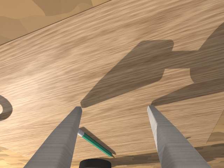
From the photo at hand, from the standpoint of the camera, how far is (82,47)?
3.75 inches

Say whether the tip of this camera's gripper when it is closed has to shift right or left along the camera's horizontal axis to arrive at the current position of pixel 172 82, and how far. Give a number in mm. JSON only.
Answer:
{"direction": "right", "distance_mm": 67}

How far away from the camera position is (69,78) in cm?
11.6

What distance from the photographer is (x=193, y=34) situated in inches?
3.49

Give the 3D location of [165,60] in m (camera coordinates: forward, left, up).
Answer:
(0.104, -0.054, 0.023)

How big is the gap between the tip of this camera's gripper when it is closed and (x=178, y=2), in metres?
0.122

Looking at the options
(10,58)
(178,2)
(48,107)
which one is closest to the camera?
(178,2)

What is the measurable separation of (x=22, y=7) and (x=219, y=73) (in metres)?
0.192

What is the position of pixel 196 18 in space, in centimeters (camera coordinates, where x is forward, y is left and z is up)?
(8.2, -6.6, 5.2)

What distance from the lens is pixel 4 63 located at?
104 mm

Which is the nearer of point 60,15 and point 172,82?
point 60,15

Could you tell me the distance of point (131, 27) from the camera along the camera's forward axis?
0.279 ft

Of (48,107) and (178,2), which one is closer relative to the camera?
(178,2)

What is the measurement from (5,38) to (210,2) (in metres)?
0.167

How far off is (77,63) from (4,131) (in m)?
0.207

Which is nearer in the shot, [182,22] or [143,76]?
[182,22]

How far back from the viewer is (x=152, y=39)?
91 millimetres

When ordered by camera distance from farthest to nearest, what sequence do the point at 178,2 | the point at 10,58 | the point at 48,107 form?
the point at 48,107, the point at 10,58, the point at 178,2

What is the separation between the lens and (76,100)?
137 mm

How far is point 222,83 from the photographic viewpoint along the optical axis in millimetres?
121

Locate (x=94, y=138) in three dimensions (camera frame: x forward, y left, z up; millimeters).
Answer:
(203, 35, -106)

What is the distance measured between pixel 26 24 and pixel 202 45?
0.503ft

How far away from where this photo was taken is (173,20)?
82mm

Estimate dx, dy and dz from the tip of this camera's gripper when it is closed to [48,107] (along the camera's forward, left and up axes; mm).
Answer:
(4, 92, 0)

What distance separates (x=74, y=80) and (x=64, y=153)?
0.070 m

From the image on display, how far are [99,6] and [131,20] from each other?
2.7 centimetres
